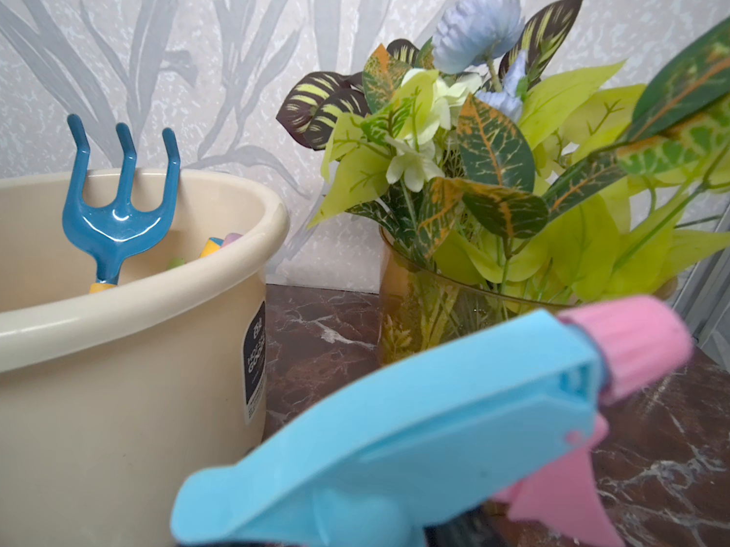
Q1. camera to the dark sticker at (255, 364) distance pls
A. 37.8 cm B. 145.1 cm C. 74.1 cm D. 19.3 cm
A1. D

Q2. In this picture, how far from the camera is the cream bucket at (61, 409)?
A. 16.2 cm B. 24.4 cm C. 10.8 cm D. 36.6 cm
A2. C

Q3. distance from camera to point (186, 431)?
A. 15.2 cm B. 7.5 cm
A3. A

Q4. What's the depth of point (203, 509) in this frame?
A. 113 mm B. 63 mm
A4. B

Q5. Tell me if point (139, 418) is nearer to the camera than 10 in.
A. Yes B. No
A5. A

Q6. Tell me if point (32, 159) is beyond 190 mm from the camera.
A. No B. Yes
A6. B

